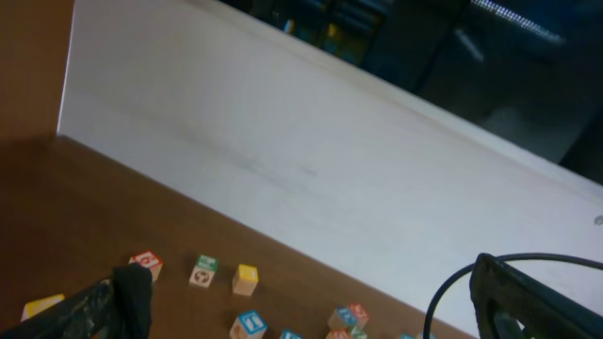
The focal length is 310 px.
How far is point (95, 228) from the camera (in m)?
0.47
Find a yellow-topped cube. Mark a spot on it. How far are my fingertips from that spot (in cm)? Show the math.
Where the fingertips would meet: pixel (298, 278), depth ≈ 9.5 cm
Yellow-topped cube: pixel (246, 279), depth ≈ 46.4 cm
Ahead = object depth − fingertip depth = 46.4 − 9.5 = 36.9 cm
Right of the fingertips ≈ -8.3 cm
Down from the fingertips ≈ 13.2 cm
Total distance = √(ahead² + right² + down²) = √(36.9² + (-8.3)² + 13.2²) = 40.1 cm
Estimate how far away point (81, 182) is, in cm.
54.8
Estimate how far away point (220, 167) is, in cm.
64.1
